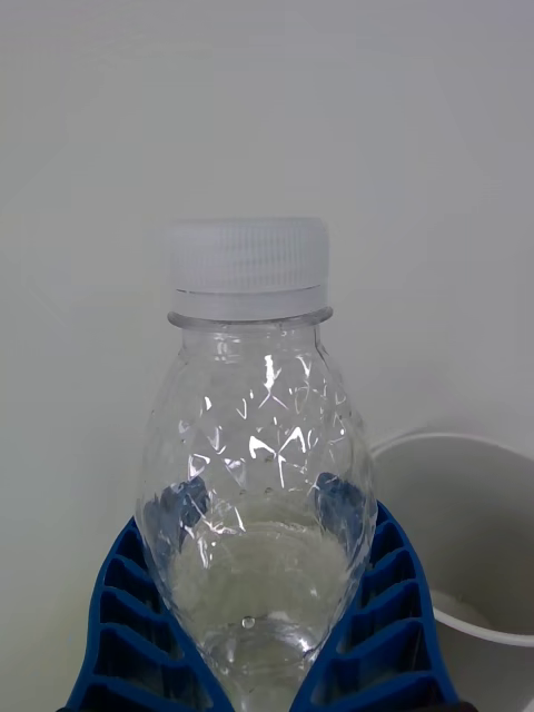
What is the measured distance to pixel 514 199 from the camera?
387 mm

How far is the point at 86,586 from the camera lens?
0.338 m

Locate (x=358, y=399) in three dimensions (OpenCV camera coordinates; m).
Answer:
(0.086, 0.038, 0.401)

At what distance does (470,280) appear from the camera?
0.405 metres

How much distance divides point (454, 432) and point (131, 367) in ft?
1.211

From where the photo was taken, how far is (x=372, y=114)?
0.308 m

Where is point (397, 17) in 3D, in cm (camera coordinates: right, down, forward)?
(8.9, -22.9, 29.0)

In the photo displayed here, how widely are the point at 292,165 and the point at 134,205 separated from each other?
0.364 ft

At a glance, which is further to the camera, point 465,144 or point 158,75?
point 465,144

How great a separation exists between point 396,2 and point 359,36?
35 mm

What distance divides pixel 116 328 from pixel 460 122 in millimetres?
304

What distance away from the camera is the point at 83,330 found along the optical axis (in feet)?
0.851

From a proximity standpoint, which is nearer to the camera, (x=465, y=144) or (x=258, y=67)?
(x=258, y=67)

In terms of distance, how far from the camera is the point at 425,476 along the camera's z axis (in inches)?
17.95

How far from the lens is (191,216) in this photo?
0.269 metres

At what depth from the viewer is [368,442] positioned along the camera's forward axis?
43.2cm

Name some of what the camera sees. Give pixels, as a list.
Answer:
- PET bottle [254, 478]
